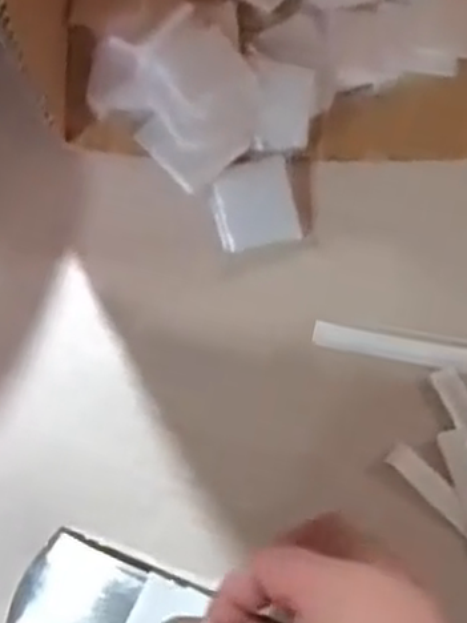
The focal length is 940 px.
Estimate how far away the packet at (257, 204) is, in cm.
46.7
